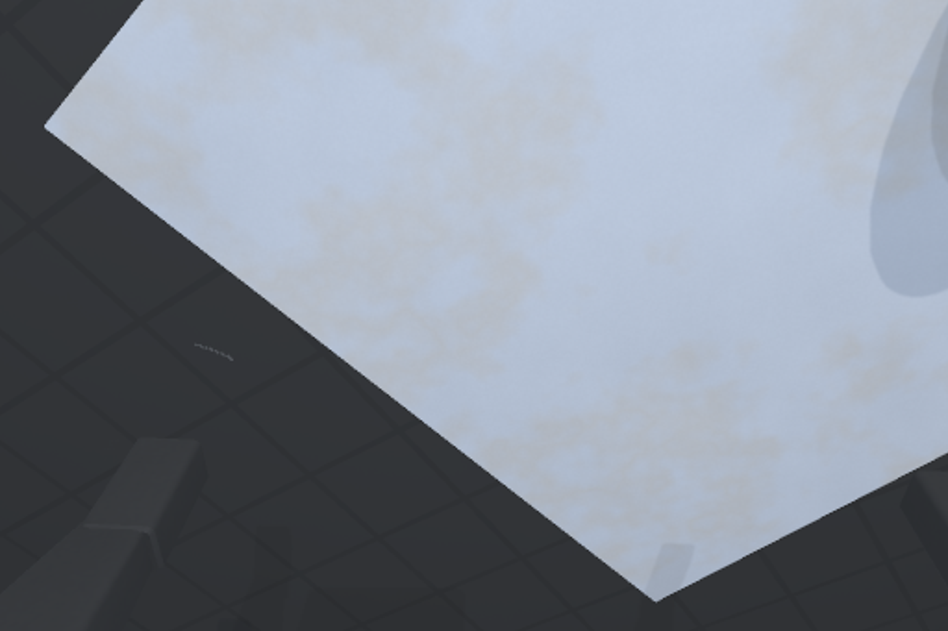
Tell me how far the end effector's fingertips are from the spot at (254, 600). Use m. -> 0.162m away.
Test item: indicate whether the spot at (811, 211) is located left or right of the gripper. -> Looks like right.
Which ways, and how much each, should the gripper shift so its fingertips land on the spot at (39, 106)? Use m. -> 0.099m left, 0.035m up and 0.062m forward in the hand's frame.
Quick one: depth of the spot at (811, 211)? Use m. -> Its depth is about 0.156m.
